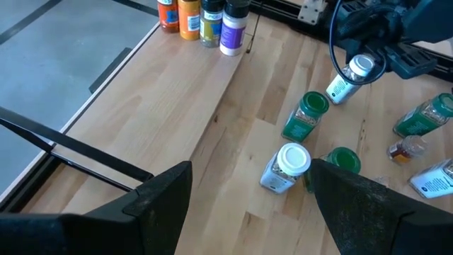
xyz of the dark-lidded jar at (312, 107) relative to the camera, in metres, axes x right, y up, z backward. (0.135, 0.035, -0.364)
